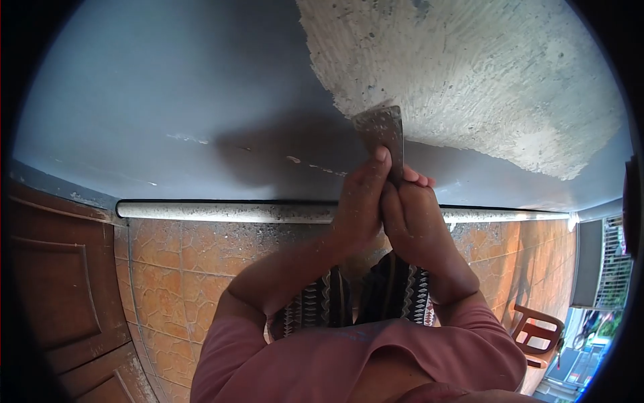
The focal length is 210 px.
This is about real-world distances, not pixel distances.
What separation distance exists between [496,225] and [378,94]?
3.495ft

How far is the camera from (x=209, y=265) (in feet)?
1.982

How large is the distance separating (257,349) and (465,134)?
37.0 centimetres

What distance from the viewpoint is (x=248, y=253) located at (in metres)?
0.637

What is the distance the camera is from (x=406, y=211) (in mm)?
193

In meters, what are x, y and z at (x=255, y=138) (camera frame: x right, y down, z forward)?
(-0.088, -0.088, 0.243)

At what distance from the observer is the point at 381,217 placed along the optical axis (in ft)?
0.688

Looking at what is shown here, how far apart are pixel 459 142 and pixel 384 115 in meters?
0.146

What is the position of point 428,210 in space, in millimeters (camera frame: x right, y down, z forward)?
(101, 3, 182)

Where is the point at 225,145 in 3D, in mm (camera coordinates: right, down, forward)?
(-137, -86, 252)

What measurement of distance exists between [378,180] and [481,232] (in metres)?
0.910

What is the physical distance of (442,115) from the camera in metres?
0.184

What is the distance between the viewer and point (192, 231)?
61.4cm

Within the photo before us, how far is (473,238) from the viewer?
0.760 meters

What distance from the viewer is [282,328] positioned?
0.316m

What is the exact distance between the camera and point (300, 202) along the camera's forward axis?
0.637 metres

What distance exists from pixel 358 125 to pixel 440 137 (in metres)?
0.121
